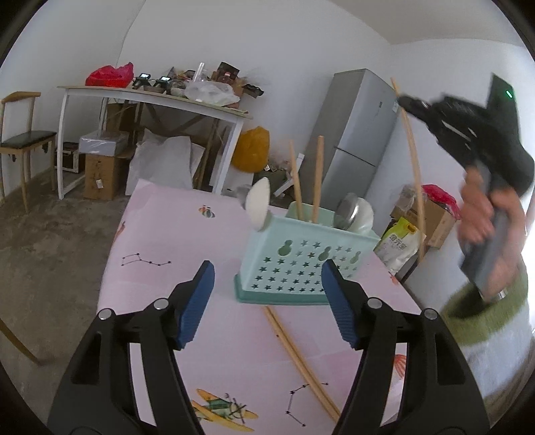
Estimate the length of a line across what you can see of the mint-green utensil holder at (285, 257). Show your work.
True span ≈ 15.5 cm
Edges: (290, 304), (325, 209)
Span in pixels = sqrt((325 - 290)^2 + (304 - 209)^2) = 101 px
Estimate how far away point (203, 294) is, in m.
0.096
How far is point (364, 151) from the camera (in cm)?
182.9
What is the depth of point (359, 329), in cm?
6.5
